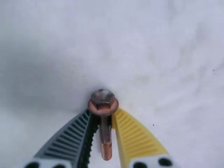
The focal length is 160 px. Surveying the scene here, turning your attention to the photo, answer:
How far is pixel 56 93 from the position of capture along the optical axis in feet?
0.356

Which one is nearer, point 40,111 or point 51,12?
point 51,12

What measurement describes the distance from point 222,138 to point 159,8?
5.08 inches

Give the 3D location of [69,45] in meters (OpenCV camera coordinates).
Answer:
(-0.025, -0.023, 0.091)

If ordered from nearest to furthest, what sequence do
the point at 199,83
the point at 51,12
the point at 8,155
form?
the point at 51,12, the point at 199,83, the point at 8,155

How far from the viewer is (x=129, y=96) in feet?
0.374

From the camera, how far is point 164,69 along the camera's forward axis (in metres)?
0.103

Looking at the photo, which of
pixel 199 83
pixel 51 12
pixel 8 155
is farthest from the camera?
pixel 8 155

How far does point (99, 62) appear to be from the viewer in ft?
0.325

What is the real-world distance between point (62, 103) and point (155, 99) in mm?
68

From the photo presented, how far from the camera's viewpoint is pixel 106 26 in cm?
8.6

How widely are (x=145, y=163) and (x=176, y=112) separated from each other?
60 millimetres

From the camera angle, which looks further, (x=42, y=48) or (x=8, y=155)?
(x=8, y=155)

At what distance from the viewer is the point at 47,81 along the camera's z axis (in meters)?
0.104

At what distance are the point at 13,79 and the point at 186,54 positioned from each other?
0.111 m

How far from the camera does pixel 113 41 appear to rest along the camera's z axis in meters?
0.091

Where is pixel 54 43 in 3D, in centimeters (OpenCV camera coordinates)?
(-3.3, -2.4, 9.0)

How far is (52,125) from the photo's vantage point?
0.124m

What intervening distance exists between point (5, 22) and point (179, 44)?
9.7cm

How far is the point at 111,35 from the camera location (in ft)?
0.291

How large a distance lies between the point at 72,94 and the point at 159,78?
60mm

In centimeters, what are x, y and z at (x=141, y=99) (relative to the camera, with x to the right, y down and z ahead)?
(2.1, 1.1, 11.6)

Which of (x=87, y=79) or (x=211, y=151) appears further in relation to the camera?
(x=211, y=151)
